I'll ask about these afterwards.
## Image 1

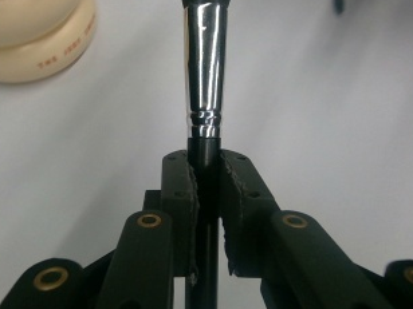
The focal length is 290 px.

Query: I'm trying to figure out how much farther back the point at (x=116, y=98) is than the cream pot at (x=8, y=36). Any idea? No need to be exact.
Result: 47 mm
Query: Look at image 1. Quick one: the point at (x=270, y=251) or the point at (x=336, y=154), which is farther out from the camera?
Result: the point at (x=336, y=154)
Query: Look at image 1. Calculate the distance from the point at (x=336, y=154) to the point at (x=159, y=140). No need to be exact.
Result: 121 mm
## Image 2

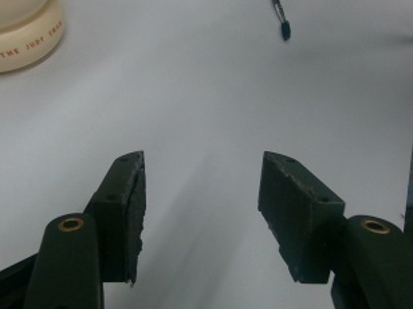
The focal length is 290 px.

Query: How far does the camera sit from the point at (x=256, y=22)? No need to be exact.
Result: 290 mm
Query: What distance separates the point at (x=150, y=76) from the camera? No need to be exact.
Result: 224 mm
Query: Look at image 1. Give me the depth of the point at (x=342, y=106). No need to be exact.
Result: 222 mm
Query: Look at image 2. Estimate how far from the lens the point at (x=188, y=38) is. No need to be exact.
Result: 258 mm
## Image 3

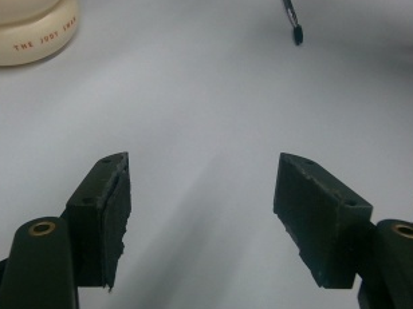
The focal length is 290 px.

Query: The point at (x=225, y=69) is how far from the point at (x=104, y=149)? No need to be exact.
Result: 122 mm
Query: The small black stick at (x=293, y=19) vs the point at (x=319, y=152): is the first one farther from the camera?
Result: yep
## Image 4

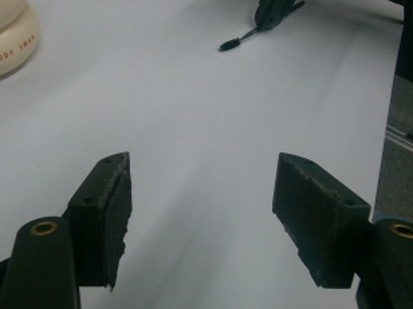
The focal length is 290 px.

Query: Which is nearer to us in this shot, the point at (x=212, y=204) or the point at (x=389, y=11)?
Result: the point at (x=212, y=204)
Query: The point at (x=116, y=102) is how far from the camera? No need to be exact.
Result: 214 mm
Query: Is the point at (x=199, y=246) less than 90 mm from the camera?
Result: nope
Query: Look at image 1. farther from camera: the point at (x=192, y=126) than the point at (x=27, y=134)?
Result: nope
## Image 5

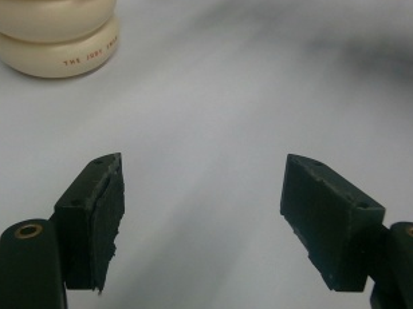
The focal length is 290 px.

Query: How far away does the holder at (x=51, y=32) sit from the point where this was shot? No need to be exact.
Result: 190 mm
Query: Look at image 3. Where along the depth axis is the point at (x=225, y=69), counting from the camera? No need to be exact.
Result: 243 mm
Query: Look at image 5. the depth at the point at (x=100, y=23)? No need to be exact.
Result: 211 mm
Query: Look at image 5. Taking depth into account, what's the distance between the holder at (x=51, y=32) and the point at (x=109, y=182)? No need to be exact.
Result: 160 mm
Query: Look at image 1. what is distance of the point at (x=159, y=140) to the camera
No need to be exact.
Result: 189 mm
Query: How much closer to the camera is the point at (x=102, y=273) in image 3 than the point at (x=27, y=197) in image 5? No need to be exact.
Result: 97 mm
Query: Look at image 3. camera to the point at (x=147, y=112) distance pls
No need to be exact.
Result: 202 mm
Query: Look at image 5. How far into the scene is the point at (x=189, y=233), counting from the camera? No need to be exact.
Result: 178 mm
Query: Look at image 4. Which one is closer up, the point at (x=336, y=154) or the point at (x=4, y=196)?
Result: the point at (x=4, y=196)
